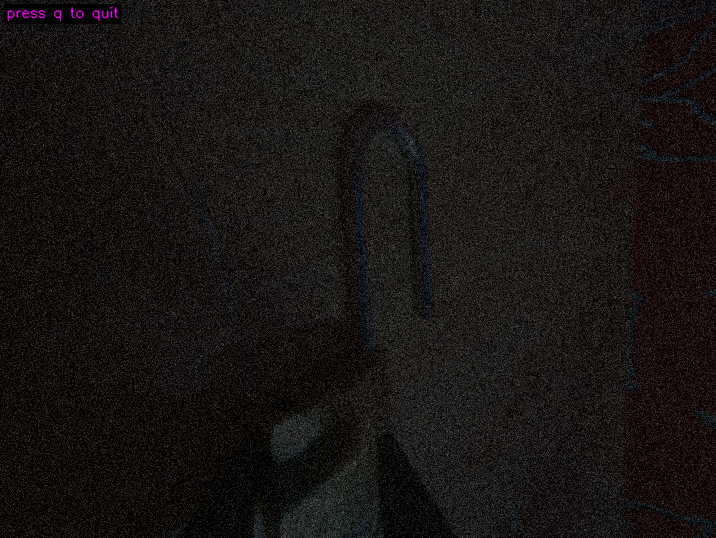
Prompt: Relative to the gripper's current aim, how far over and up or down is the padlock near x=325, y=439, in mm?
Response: Right by 4 mm, up by 5 mm.

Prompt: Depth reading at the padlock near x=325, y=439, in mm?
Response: 93 mm.

